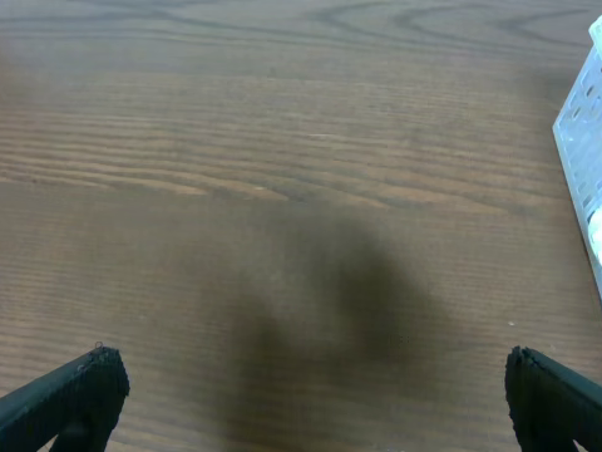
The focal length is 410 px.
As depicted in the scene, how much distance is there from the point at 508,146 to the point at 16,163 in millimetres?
402

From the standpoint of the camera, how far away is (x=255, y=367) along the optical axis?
23.8cm

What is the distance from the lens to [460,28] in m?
0.42

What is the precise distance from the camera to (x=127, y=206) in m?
0.31

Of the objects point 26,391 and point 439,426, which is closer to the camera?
point 26,391

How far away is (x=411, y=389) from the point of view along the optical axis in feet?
0.75

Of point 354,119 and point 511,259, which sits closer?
point 511,259

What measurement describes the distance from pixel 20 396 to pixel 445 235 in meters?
0.26

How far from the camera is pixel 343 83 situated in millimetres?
378

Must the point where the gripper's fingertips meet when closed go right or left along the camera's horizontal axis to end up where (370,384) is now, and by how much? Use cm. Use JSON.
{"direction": "right", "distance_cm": 3.8}

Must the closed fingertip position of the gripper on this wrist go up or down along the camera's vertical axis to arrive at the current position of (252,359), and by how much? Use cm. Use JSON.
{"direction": "down", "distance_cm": 4.5}

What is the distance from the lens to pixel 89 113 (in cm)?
36.6

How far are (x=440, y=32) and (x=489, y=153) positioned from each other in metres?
0.17

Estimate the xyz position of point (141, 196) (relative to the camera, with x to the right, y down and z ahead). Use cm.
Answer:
(-12.1, -2.2, 31.2)

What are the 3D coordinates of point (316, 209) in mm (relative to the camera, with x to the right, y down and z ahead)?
(12, -12, 299)

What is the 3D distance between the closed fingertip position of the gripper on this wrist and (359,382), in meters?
0.15

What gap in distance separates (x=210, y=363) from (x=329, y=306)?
79mm

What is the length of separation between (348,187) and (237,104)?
13.5cm

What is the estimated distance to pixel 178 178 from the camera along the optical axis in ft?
1.05

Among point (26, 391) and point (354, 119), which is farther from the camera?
point (354, 119)

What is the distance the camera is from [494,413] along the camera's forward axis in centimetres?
21.9

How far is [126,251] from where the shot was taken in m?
0.28

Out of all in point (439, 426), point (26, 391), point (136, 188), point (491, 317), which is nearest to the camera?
point (26, 391)

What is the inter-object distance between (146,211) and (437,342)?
0.723 feet

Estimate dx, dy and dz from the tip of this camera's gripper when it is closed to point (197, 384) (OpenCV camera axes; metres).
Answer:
(-0.060, 0.057, 0.138)

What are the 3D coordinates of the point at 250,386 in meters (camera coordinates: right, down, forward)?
(-0.029, 0.091, 0.232)

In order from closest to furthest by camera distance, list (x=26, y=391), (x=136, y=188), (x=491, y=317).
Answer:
1. (x=26, y=391)
2. (x=491, y=317)
3. (x=136, y=188)
